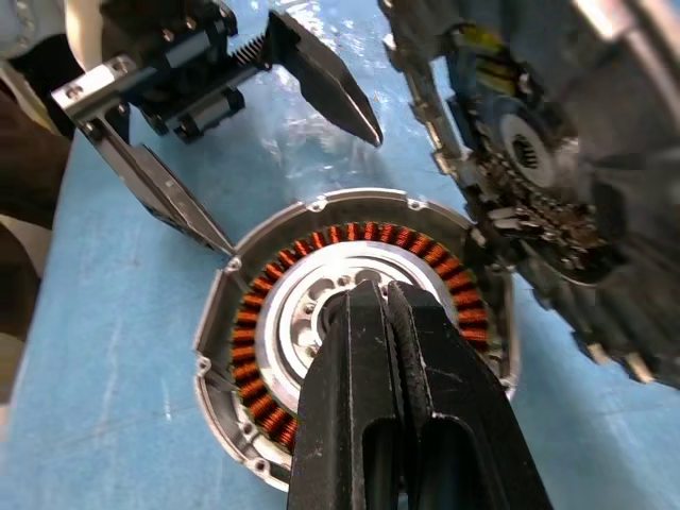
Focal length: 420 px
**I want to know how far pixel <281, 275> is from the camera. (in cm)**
14cm.

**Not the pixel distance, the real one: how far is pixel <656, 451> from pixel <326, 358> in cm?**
11cm.

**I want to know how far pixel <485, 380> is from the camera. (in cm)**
6cm.

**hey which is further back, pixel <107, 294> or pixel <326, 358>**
Pixel <107, 294>.

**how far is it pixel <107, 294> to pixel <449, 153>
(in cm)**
16cm.

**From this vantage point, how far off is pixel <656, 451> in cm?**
12cm.

